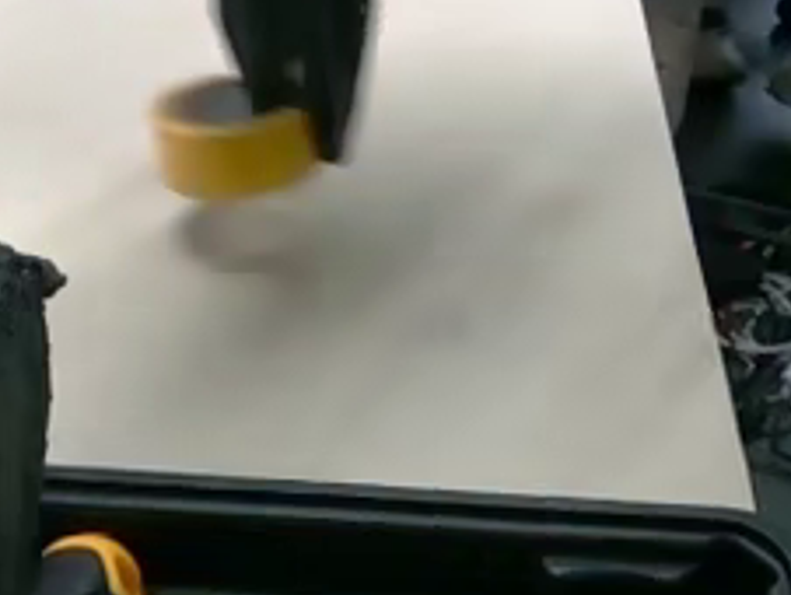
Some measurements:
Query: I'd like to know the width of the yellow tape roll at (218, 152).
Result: 38 mm
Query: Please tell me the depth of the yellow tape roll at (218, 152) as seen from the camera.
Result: 351 mm
